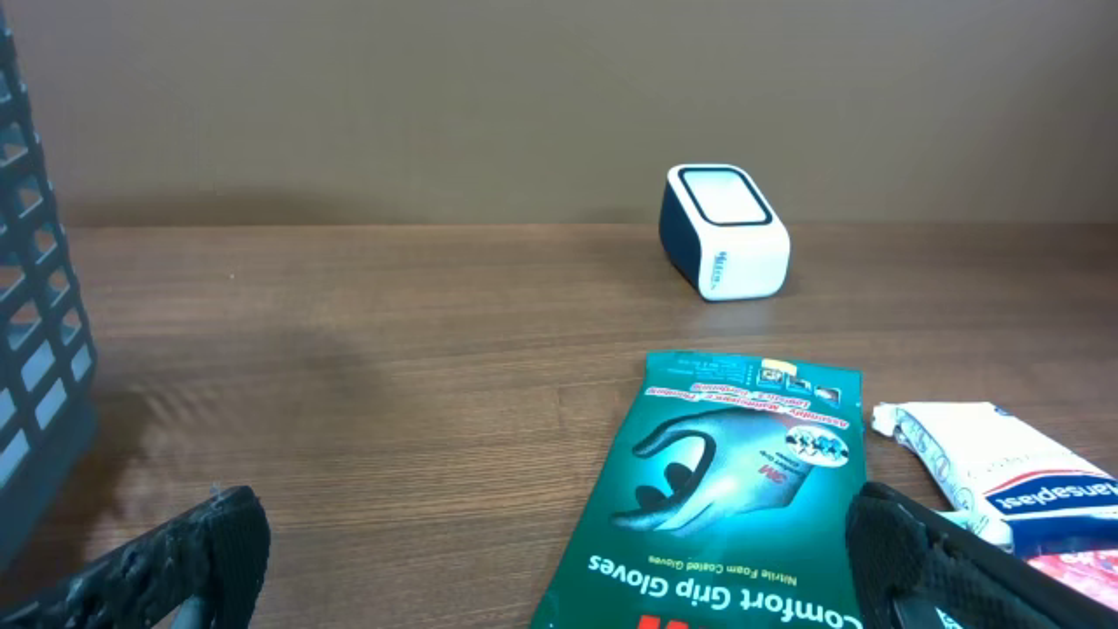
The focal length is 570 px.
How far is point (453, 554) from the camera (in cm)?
27.8
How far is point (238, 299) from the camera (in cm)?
46.2
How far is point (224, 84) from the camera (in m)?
0.509
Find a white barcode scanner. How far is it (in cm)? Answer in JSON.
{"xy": [724, 235], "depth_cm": 48.6}
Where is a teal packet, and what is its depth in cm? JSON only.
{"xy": [708, 547], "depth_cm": 26.4}
